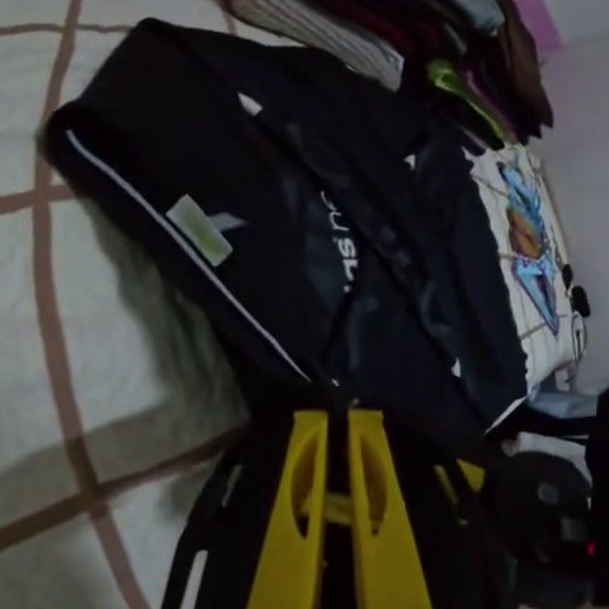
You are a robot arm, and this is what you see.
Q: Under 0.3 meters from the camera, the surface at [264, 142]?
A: no
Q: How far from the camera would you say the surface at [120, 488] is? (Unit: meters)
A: I'd say 0.214 meters.
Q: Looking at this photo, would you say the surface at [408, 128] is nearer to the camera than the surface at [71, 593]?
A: no
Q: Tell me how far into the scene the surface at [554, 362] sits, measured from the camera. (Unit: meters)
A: Its depth is about 1.129 meters.
